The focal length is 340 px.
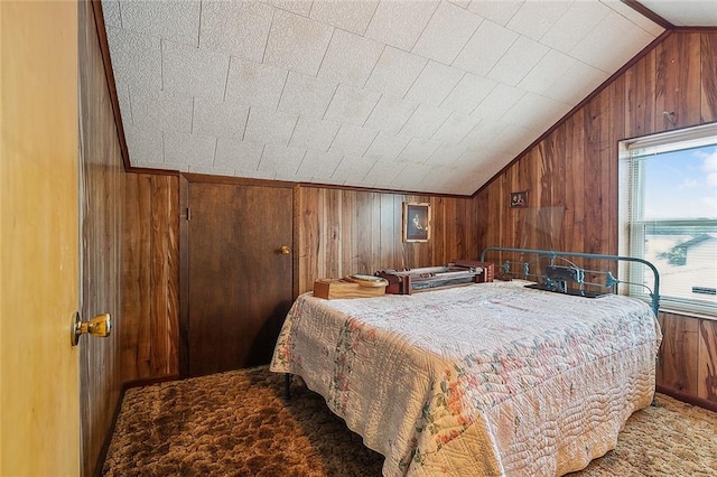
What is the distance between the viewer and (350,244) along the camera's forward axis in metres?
3.03

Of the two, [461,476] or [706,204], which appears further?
[706,204]

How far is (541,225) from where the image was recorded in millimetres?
3037

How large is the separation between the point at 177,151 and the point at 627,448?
3075mm

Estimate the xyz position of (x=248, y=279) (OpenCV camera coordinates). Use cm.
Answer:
(-88, 33, 268)

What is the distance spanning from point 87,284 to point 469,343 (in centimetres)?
145

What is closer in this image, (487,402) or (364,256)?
(487,402)

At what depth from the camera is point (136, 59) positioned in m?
1.59

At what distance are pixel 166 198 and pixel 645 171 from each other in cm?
350

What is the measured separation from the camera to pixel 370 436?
1.33m

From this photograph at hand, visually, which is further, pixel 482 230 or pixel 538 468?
pixel 482 230

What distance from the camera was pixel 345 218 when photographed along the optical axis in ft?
9.87

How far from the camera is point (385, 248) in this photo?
3197mm

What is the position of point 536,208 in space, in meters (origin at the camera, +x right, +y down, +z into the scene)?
(1.62, -0.27, 3.08)

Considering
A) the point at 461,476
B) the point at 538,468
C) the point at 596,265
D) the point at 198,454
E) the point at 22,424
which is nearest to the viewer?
the point at 22,424

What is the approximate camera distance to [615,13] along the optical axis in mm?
2002

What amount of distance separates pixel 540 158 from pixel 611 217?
0.78m

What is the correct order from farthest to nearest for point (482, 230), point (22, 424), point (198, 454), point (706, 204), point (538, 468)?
point (482, 230), point (706, 204), point (198, 454), point (538, 468), point (22, 424)

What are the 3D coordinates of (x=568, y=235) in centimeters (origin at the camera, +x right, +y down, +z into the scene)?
(177, -2, 285)

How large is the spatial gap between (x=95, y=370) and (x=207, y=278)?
1.20m

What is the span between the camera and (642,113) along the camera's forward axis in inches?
94.7

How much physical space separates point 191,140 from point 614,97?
306cm

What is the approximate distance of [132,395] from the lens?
87.8 inches
